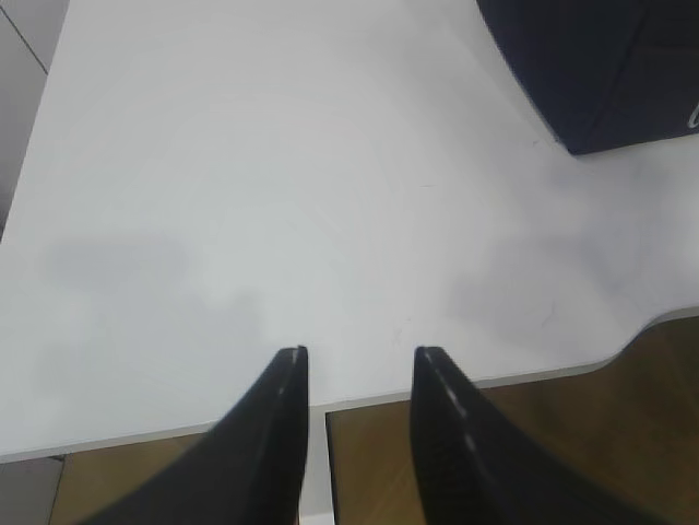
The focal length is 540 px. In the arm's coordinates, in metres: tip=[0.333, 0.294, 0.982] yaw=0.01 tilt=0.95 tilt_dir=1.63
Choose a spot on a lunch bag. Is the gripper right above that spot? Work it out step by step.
Lunch bag: at (595, 66)
Spot straight below the gripper: (380, 506)
Error right in the image ~ 0.125 m
Error up in the image ~ 0.212 m
Image right, in the arm's axes = (cos(yaw), sin(yaw)) = (cos(0.01), sin(0.01)) = (1.000, 0.010)
Image up, in the arm's axes = (-sin(yaw), cos(yaw)) = (-0.010, 1.000)
Move = error right * image right + error up * image up = 0.125 * (1.000, 0.010) + 0.212 * (-0.010, 1.000) = (0.123, 0.213) m
Goal = tip + move = (0.333, 0.294) + (0.123, 0.213) = (0.456, 0.507) m
Distance to move = sqrt(0.123**2 + 0.213**2) = 0.246 m
Lined up (within 0.02 m)? 0.246 >= 0.02, so no
